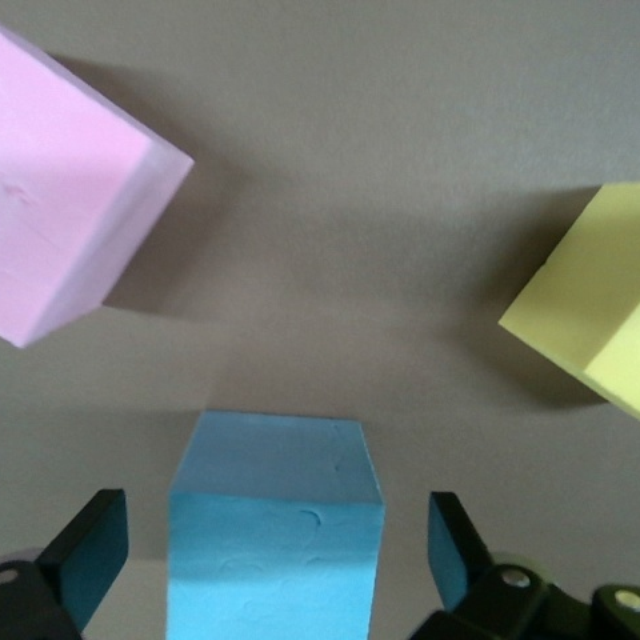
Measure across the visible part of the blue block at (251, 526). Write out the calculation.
Real size ≈ 5.8 cm
Edges: (170, 525), (381, 530)
Size in pixels = √((381 − 170)² + (530 − 525)²) = 211 px
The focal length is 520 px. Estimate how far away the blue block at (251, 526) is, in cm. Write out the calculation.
Depth = focal length × real size / size in pixels = 520 × 5.8 / 211 = 14.3 cm
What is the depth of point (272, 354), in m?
0.196
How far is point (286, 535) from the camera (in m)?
0.143
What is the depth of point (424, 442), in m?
0.207
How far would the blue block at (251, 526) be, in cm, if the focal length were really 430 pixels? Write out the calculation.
Depth = focal length × real size / size in pixels = 430 × 5.8 / 211 = 11.8 cm
